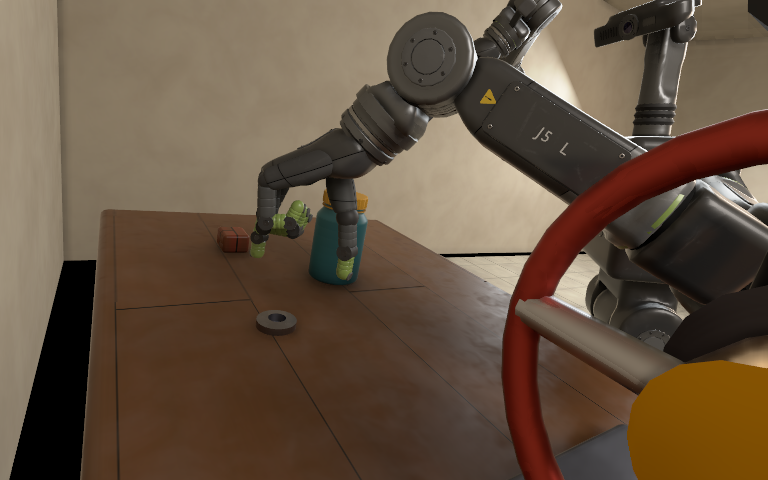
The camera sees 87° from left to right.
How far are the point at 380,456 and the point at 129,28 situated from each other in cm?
257.1

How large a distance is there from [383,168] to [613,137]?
117.62 inches

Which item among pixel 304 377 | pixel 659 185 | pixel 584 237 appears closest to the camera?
pixel 659 185

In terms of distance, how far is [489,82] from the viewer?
0.299m

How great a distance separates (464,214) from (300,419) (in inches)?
144.52

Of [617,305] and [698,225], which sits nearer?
[698,225]

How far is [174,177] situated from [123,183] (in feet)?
0.870

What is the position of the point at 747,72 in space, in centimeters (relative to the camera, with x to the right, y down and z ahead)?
(371.1, -171.0, 414.3)

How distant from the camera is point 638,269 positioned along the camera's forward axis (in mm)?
692

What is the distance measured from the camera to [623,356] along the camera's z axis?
177 mm

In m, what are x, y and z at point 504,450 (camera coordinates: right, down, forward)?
(0.100, 0.174, 0.336)

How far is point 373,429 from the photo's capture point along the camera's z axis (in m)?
0.330

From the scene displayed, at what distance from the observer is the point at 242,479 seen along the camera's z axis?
0.265 meters

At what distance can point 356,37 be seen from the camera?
276.2 centimetres

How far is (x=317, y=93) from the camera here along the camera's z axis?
2.746 m

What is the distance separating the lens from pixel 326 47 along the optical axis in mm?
2678

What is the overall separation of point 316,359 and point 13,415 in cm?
122.7

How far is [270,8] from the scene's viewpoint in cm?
242.8

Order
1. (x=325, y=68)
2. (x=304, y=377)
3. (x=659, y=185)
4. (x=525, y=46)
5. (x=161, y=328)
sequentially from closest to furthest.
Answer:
(x=659, y=185) → (x=304, y=377) → (x=161, y=328) → (x=525, y=46) → (x=325, y=68)

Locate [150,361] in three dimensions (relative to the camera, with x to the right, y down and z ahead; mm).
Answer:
(-206, 107, 358)

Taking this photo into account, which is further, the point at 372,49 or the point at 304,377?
the point at 372,49

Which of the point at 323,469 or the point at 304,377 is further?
the point at 304,377

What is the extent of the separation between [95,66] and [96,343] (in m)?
2.329
